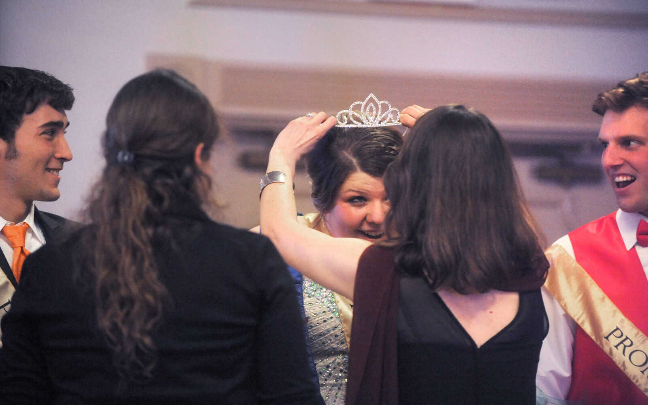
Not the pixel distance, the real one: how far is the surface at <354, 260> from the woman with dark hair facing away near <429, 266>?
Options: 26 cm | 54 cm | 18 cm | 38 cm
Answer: 18 cm
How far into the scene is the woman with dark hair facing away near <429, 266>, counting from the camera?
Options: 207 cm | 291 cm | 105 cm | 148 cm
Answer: 207 cm
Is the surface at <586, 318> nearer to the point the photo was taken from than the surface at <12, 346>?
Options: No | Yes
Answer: No
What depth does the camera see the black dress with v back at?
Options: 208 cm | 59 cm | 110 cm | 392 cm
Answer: 208 cm
